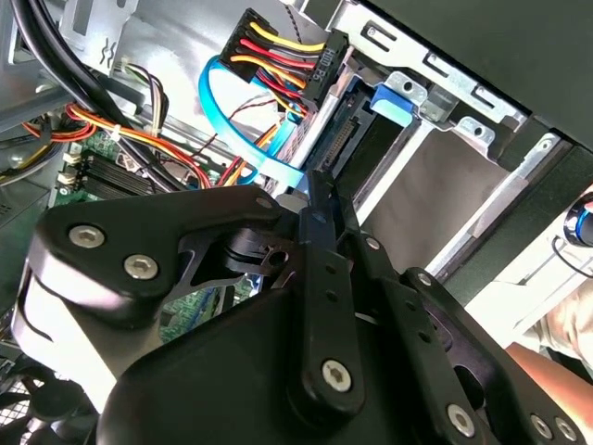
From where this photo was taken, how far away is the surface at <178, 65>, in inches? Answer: 11.2 inches.
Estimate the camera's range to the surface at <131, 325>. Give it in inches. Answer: 2.8 inches.
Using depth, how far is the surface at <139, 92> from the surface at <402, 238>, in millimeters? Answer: 232 millimeters.
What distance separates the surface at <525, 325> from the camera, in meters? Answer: 0.424 meters.
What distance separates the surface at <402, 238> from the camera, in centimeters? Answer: 25.2 centimeters.
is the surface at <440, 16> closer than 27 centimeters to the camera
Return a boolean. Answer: True
